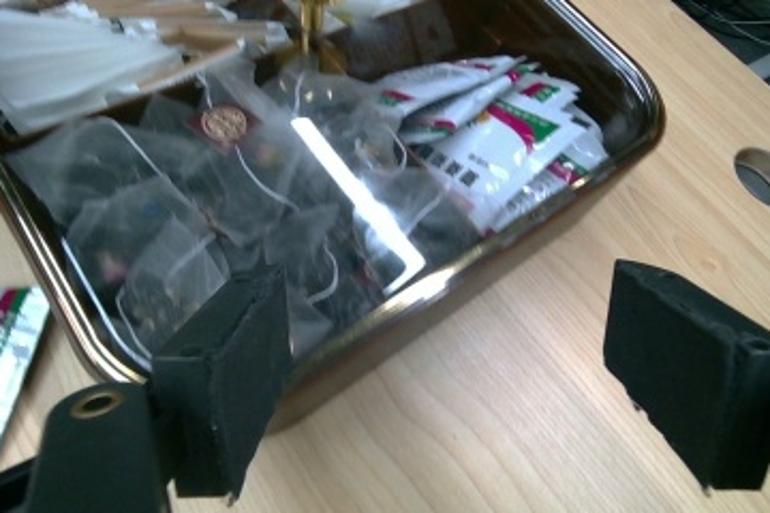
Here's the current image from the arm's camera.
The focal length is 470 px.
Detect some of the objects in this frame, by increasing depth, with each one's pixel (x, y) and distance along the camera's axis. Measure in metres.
clear tea bag: [105, 240]; 0.147 m
clear tea bag: [178, 270]; 0.147 m
clear tea bag: [80, 163]; 0.154 m
clear tea bag: [298, 244]; 0.158 m
clear tea bag: [242, 176]; 0.159 m
clear tea bag: [356, 293]; 0.162 m
clear tea bag: [424, 212]; 0.169 m
clear tea bag: [161, 114]; 0.172 m
clear tea bag: [334, 103]; 0.184 m

